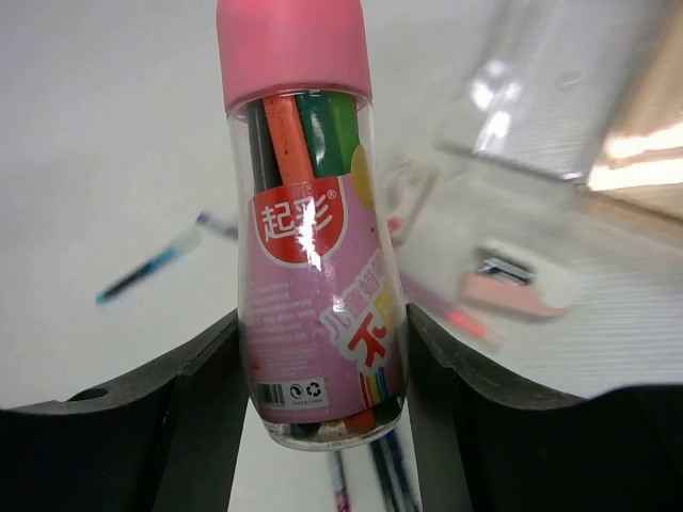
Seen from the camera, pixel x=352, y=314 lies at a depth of 11 centimetres.
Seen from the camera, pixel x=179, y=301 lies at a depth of 39 centimetres.
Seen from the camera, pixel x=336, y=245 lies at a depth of 11 centimetres.
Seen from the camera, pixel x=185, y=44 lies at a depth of 40 centimetres.
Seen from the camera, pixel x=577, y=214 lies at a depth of 26 centimetres.
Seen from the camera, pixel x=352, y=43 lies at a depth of 11 centimetres.
